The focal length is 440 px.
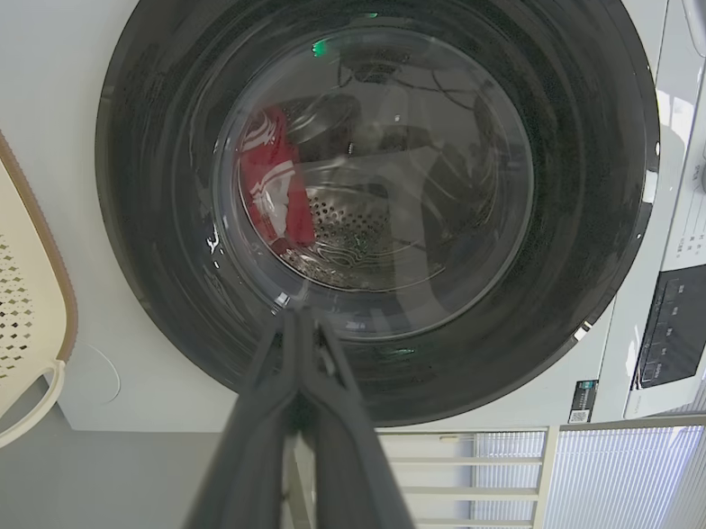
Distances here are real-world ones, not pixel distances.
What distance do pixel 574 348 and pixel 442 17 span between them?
0.335 meters

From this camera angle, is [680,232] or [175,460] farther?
[175,460]

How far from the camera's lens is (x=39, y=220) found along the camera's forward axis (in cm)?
38.1

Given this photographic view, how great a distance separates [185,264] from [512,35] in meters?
0.318

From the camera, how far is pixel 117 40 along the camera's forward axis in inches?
11.89

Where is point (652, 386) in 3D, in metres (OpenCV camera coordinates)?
(0.314, 0.128, 0.488)

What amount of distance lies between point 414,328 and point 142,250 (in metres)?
0.267

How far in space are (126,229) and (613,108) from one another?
39.1cm

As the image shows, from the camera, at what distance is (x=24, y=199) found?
1.201 ft

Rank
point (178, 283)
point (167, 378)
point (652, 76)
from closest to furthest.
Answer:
point (652, 76)
point (178, 283)
point (167, 378)

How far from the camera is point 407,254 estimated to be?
17.83 inches

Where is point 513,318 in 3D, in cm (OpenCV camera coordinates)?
(14.5, 4.8, 41.5)

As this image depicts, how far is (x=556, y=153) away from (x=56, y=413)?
2.125 feet

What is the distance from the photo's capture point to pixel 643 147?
32.4 cm

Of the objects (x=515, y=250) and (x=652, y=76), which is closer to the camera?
(x=652, y=76)

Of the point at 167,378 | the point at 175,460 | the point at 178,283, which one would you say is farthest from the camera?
the point at 175,460

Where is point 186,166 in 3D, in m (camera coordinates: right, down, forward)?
(-0.139, -0.082, 0.352)

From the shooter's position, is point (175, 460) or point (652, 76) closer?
point (652, 76)

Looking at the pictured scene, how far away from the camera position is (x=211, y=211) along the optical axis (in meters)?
0.394

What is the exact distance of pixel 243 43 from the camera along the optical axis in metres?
0.307

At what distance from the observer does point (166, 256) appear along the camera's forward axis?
1.225 ft

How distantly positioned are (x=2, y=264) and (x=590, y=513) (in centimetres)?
178.0

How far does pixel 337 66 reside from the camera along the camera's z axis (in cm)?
35.6
